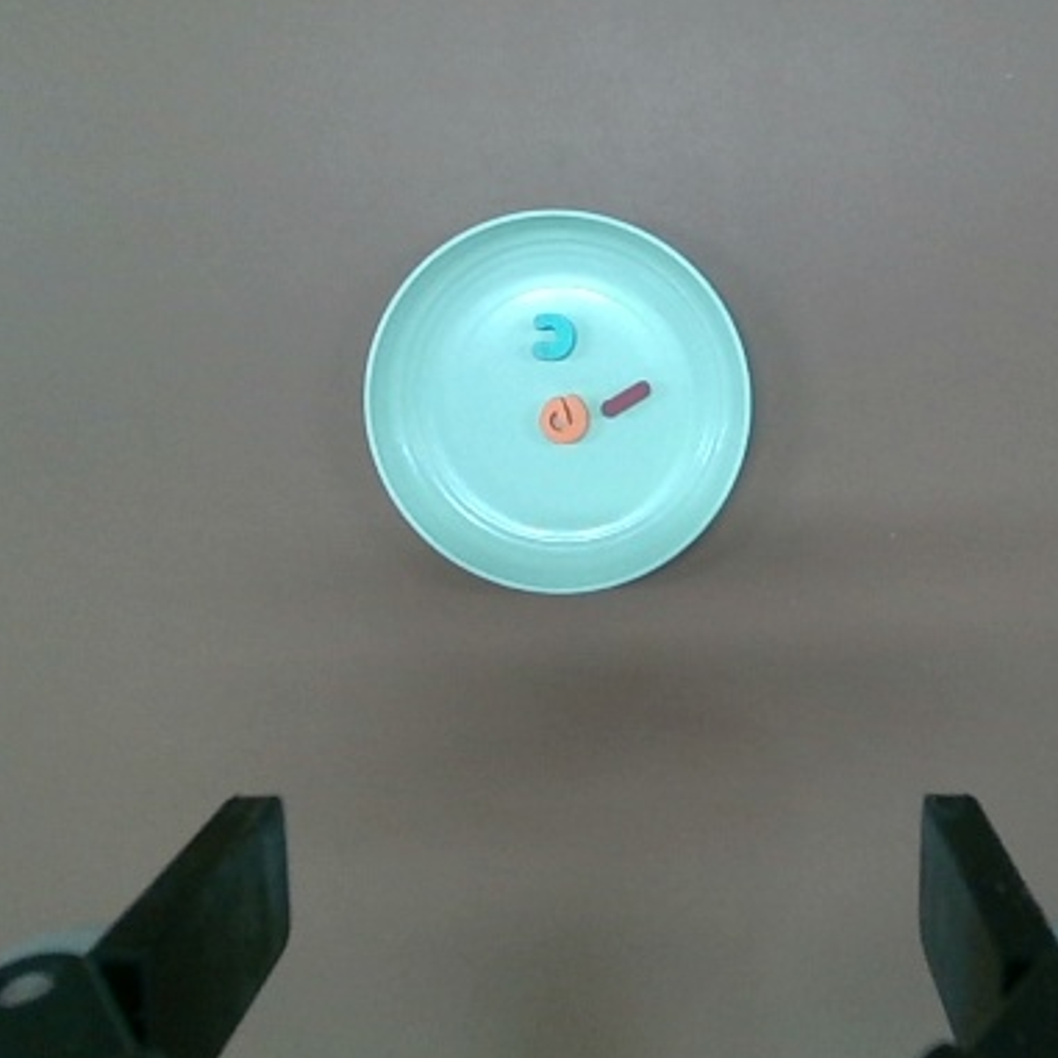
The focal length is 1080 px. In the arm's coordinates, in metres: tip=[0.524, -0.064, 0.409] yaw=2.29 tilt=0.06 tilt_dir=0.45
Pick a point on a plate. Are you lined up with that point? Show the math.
Plate: at (545, 495)
Where the gripper would land: (668, 417)
Error right in the image ≈ -0.066 m
Error up in the image ≈ -0.041 m
Image right, in the arm's axes = (cos(yaw), sin(yaw)) = (cos(2.29), sin(2.29)) = (-0.659, 0.752)
Image up, in the arm's axes = (-sin(yaw), cos(yaw)) = (-0.752, -0.659)
Move = error right × image right + error up × image up = -0.066 × (-0.659, 0.752) + (-0.041) × (-0.752, -0.659) = (0.074, -0.023) m
Target = tip + move = (0.524, -0.064) + (0.074, -0.023) = (0.598, -0.087) m
Distance to move = √(0.074² + (-0.023)²) = 0.077 m
Lined up (within 0.02 m)? 0.077 ≥ 0.02, so no
